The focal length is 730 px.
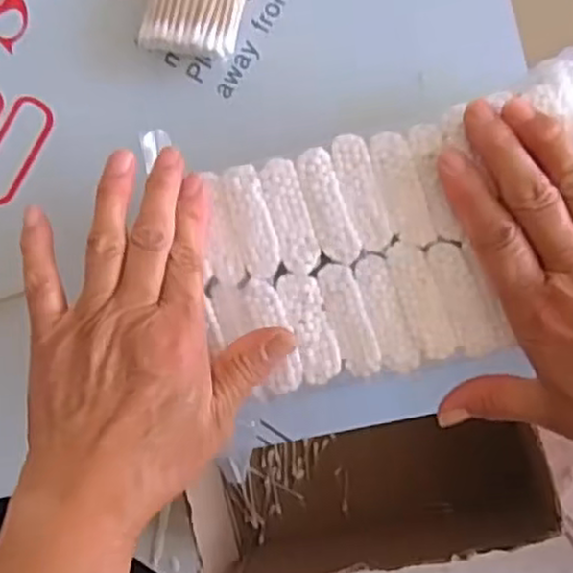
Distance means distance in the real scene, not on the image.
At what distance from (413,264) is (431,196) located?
3.2 centimetres

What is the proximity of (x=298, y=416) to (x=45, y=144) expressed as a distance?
0.727 feet

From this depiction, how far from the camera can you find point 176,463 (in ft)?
1.011

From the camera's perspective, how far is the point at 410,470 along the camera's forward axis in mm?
842

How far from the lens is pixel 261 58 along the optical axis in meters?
0.425

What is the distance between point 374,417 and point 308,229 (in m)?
0.129

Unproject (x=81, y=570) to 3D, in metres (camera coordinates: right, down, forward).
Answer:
(-0.081, 0.112, 0.281)

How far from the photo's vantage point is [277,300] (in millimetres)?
346

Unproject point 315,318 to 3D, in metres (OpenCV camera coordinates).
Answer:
(0.013, 0.016, 0.346)

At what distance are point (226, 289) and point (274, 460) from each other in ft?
1.806

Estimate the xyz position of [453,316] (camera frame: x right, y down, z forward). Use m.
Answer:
(0.075, 0.014, 0.339)

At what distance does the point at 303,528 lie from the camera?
853 mm

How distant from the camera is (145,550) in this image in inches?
35.07

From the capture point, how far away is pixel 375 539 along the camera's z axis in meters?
0.847

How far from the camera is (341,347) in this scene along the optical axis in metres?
0.344

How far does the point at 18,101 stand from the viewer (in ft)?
1.448
